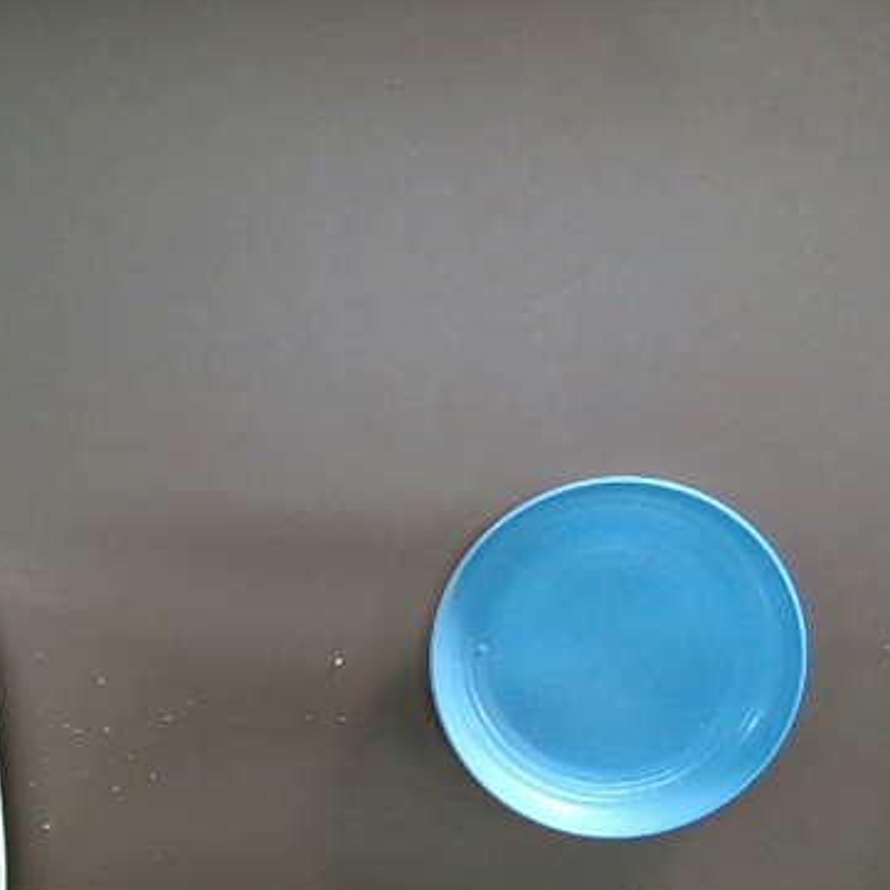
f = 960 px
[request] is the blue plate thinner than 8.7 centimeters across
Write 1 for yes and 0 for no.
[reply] 0
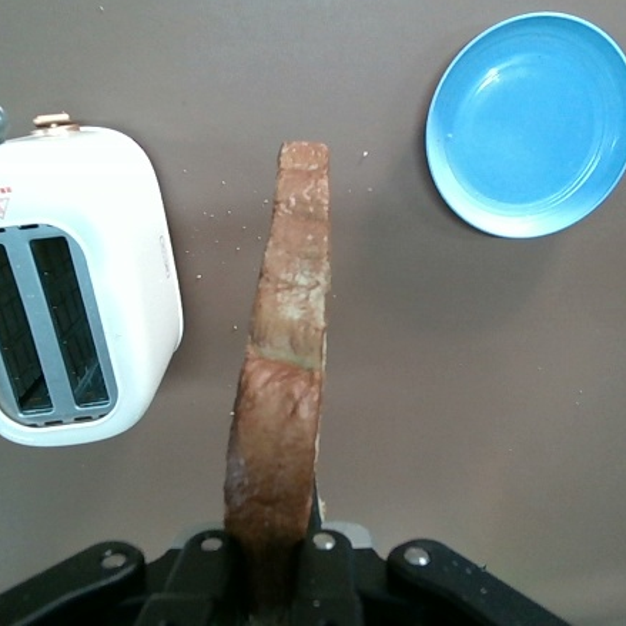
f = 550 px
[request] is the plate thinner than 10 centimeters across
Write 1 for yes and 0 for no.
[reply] 0
